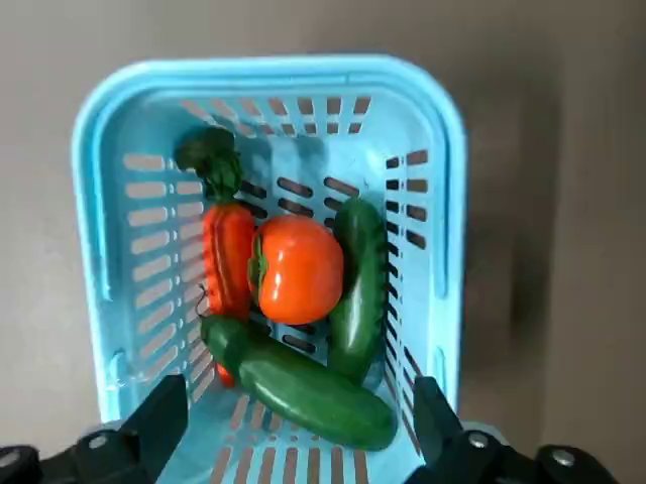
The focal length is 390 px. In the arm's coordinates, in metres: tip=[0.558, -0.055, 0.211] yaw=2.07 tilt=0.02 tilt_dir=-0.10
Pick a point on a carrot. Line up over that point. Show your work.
Carrot: at (227, 262)
Going straight down, the gripper lands at: (314, 297)
Error right in the picture ≈ -0.072 m
Error up in the picture ≈ 0.019 m
Picture right, in the arm's axes = (cos(yaw), sin(yaw)) = (cos(2.07), sin(2.07)) = (-0.479, 0.878)
Picture up, in the arm's axes = (-sin(yaw), cos(yaw)) = (-0.878, -0.479)
Move = error right * picture right + error up * picture up = -0.072 * (-0.479, 0.878) + 0.019 * (-0.878, -0.479) = (0.018, -0.072) m
Target = tip + move = (0.558, -0.055) + (0.018, -0.072) = (0.576, -0.127) m
Distance to move = sqrt(0.018^2 + (-0.072)^2) = 0.074 m
Lined up before the move (within 0.02 m)? 0.074 >= 0.02, so no
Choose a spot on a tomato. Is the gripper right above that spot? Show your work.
Tomato: at (297, 270)
Going straight down, the gripper lands at: (314, 297)
Error right in the picture ≈ -0.012 m
Error up in the picture ≈ 0.020 m
Picture right, in the arm's axes = (cos(yaw), sin(yaw)) = (cos(2.07), sin(2.07)) = (-0.479, 0.878)
Picture up, in the arm's axes = (-sin(yaw), cos(yaw)) = (-0.878, -0.479)
Move = error right * picture right + error up * picture up = -0.012 * (-0.479, 0.878) + 0.020 * (-0.878, -0.479) = (-0.012, -0.020) m
Target = tip + move = (0.558, -0.055) + (-0.012, -0.020) = (0.546, -0.075) m
Distance to move = sqrt((-0.012)^2 + (-0.020)^2) = 0.023 m
Lined up (within 0.02 m)? 0.023 >= 0.02, so no
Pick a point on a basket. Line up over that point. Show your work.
Basket: at (444, 203)
Going straight down, the gripper lands at: (314, 297)
Error right in the picture ≈ 0.070 m
Error up in the picture ≈ 0.068 m
Picture right, in the arm's axes = (cos(yaw), sin(yaw)) = (cos(2.07), sin(2.07)) = (-0.479, 0.878)
Picture up, in the arm's axes = (-sin(yaw), cos(yaw)) = (-0.878, -0.479)
Move = error right * picture right + error up * picture up = 0.070 * (-0.479, 0.878) + 0.068 * (-0.878, -0.479) = (-0.093, 0.029) m
Target = tip + move = (0.558, -0.055) + (-0.093, 0.029) = (0.465, -0.026) m
Distance to move = sqrt((-0.093)^2 + 0.029^2) = 0.097 m
Lined up before the move (within 0.02 m)? 0.097 >= 0.02, so no
